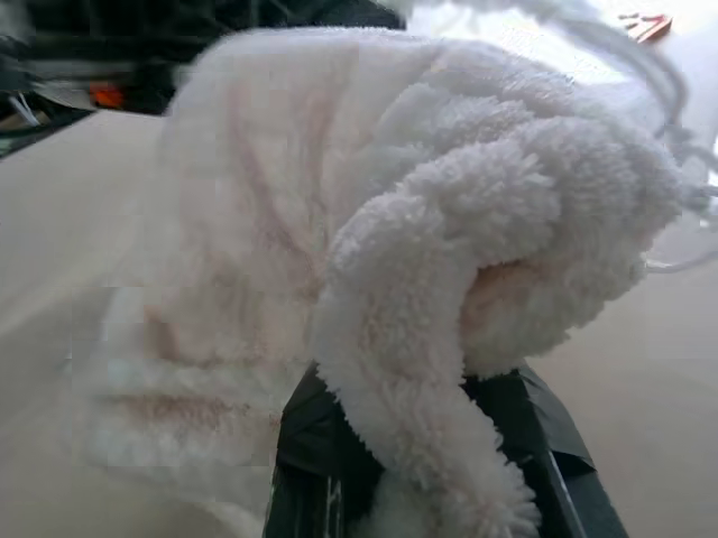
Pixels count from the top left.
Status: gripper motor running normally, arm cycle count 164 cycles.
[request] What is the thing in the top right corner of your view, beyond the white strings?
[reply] It is a small, blurry reddish-brown object that I can't identify for certain.
[request] Could you estimate how far pixel [296, 309] is from the camera, in centimeters? Just the number.
[reply] 9.7
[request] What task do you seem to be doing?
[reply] Picking up or moving a soft, fluffy item
[request] Tell me if the fluffy roll located at [426, 247] is beyond 7cm from the camera.
[reply] No.
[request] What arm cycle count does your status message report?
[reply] 164 cycles
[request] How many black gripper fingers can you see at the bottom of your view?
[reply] Two
[request] How far off is pixel [544, 111] from whoever took this picture, in centimeters? Just the number.
[reply] 6.1
